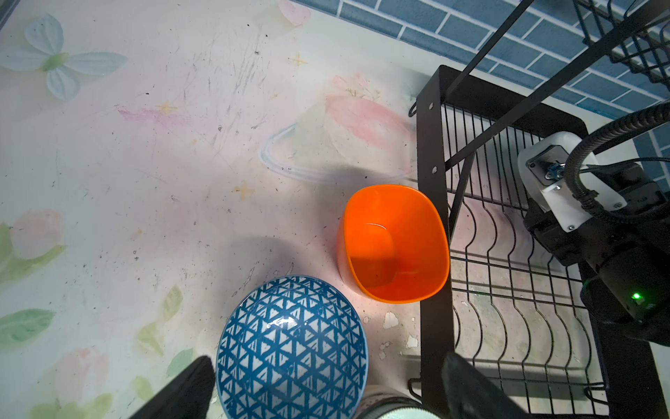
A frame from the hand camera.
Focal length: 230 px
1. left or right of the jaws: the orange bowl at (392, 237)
The orange bowl at (392, 237)? right.
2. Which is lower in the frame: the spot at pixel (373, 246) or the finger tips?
The finger tips are lower in the frame.
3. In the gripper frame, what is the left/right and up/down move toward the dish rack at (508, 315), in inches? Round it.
The sideways and vertical offset from the gripper's axis to the dish rack at (508, 315) is 10 inches to the right and 6 inches down.
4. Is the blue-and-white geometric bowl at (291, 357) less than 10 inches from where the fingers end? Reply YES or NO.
YES
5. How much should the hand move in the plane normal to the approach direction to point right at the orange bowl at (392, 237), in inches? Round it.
The alignment correction needed for the orange bowl at (392, 237) in the gripper frame is 3 inches to the right and 3 inches down.
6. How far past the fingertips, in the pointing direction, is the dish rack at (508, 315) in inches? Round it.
Approximately 7 inches.
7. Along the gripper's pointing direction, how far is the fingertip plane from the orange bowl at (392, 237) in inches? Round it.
About 8 inches, forward only.
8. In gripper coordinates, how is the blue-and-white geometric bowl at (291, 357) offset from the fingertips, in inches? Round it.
Go 1 inch to the left, 5 inches down and 3 inches forward.
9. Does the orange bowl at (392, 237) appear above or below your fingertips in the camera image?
In the camera image, the orange bowl at (392, 237) is above the fingertips.
